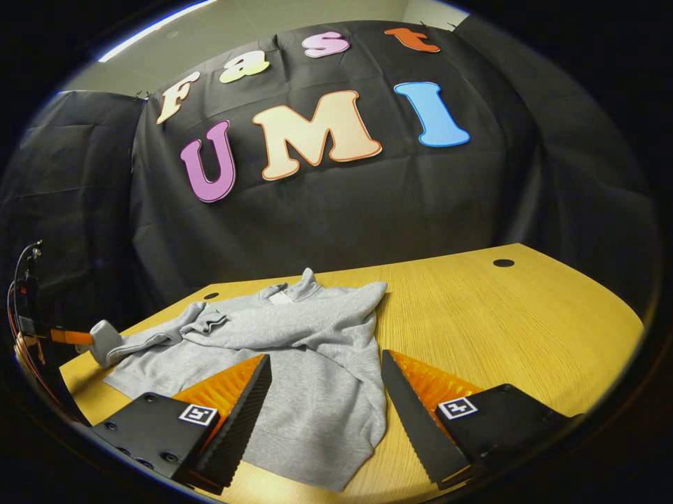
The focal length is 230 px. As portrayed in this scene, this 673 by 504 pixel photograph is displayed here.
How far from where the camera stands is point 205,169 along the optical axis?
690 millimetres

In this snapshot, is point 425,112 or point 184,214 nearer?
point 425,112

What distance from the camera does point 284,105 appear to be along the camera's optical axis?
58.7cm

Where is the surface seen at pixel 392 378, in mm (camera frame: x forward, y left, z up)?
(117, -36, -89)

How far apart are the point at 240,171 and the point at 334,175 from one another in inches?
12.69

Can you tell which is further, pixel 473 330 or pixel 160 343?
pixel 160 343

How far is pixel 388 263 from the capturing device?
0.666 m

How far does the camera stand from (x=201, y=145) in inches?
26.21

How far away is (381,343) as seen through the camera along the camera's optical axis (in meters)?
0.282

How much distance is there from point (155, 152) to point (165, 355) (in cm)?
104.0

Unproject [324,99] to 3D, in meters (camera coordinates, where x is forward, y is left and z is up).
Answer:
(0.562, 0.028, 0.560)

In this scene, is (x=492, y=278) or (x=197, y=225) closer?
(x=492, y=278)

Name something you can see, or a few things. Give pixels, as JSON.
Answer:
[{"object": "cuff", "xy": [104, 339]}, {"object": "hem", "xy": [295, 475]}]

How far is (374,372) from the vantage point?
0.703ft

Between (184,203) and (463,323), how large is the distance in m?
0.983

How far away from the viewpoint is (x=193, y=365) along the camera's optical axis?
0.845 feet

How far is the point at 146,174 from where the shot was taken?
0.738 m

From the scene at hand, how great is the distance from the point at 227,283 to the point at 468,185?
925 mm
